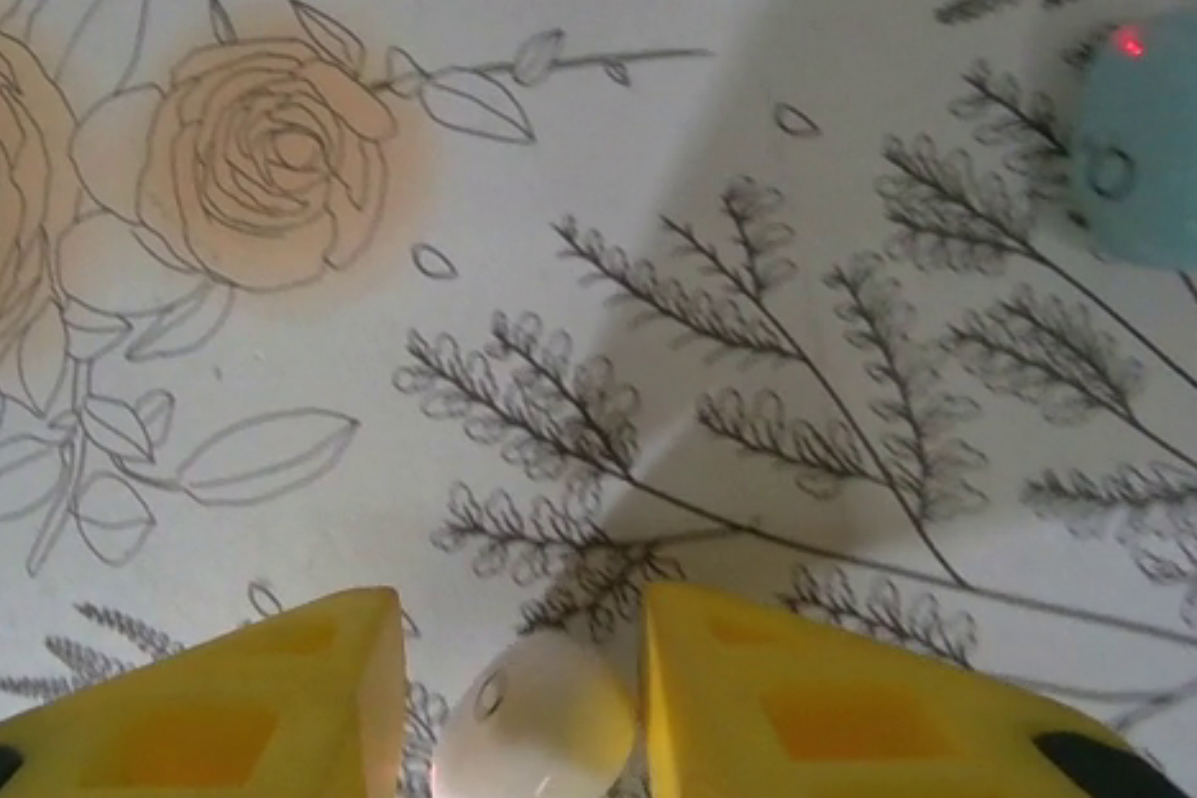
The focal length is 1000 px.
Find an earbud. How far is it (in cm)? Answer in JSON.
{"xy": [535, 743], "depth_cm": 9.0}
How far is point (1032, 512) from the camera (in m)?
0.094
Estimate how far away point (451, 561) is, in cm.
10.2
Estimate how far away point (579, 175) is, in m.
0.098
